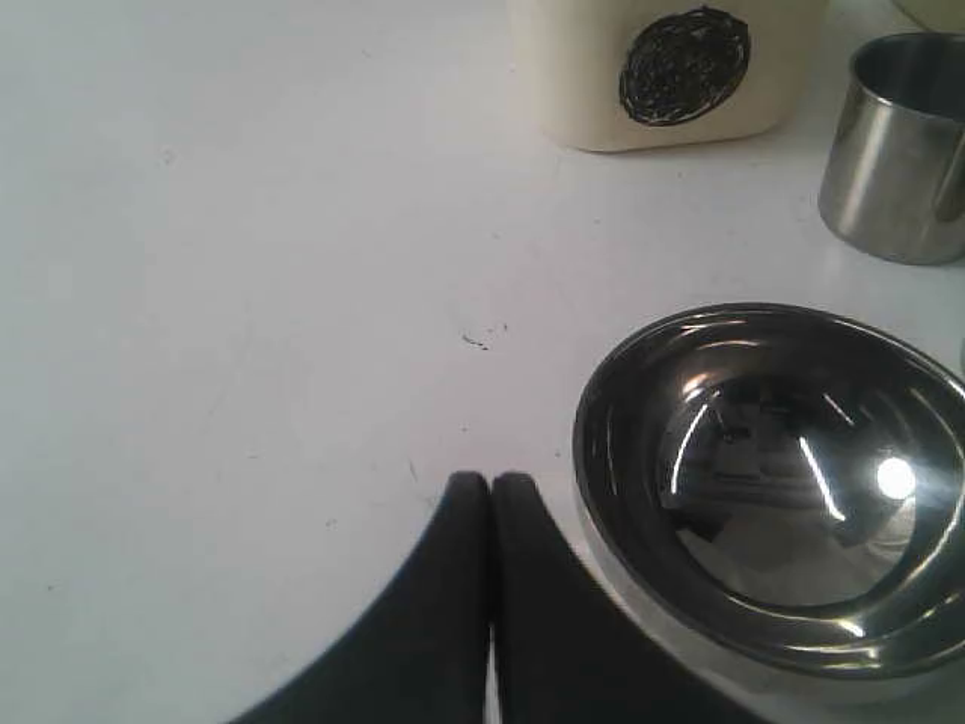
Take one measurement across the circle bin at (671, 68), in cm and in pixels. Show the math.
True size ≈ 15.1 cm
Opposite edges: (523, 75), (804, 75)
Size in pixels = 804 − 523 = 281 px
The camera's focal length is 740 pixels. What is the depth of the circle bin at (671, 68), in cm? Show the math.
Distance = focal length × true size ÷ size in pixels = 740 × 15.1 ÷ 281 = 39.8 cm
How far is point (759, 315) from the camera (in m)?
0.247
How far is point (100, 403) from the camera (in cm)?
30.6
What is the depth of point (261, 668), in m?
0.223
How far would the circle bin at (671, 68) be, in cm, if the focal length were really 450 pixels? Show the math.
Distance = focal length × true size ÷ size in pixels = 450 × 15.1 ÷ 281 = 24.2 cm
